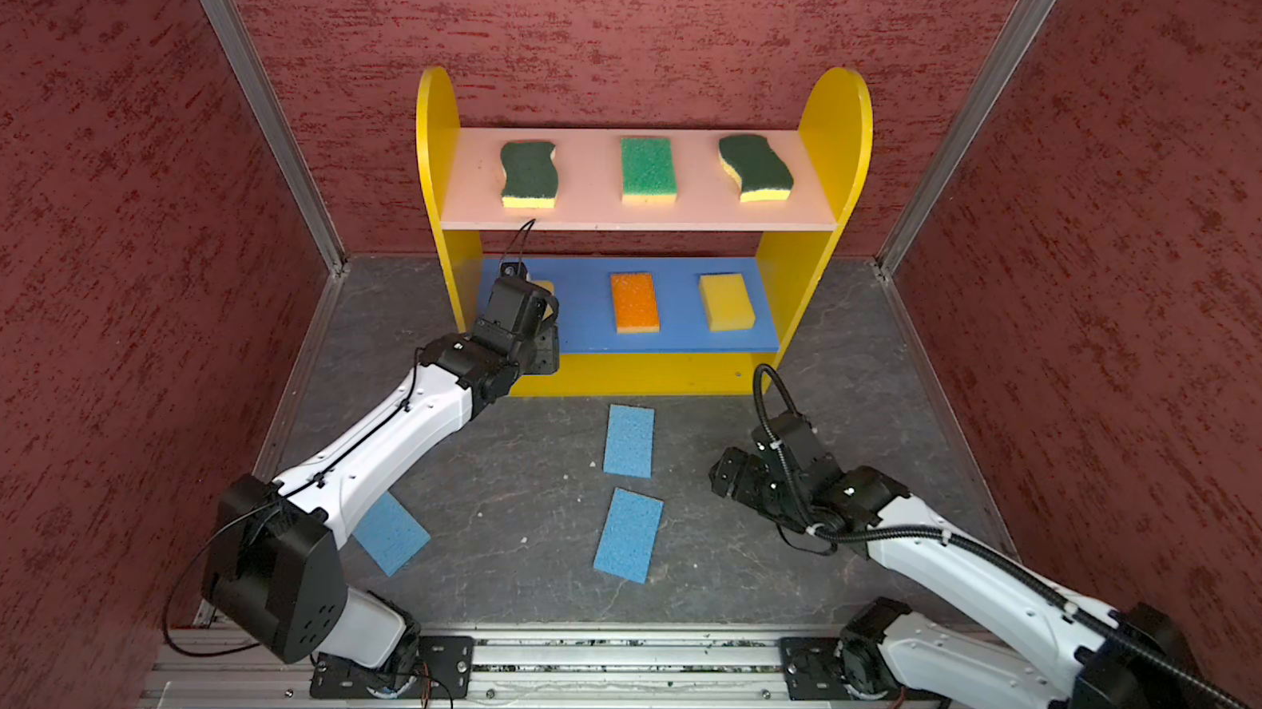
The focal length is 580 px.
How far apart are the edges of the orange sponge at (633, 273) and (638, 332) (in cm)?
10.9
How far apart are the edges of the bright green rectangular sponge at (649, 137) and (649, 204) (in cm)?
11.4
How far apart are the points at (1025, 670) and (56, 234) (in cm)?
104.0
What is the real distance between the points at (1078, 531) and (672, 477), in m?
0.554
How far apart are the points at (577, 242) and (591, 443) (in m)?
0.463
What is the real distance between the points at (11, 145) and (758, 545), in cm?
101.4
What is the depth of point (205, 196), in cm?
85.8
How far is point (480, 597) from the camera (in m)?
0.821
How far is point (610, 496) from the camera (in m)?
0.901
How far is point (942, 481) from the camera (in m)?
0.933
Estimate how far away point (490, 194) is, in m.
0.739
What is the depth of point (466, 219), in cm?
70.9
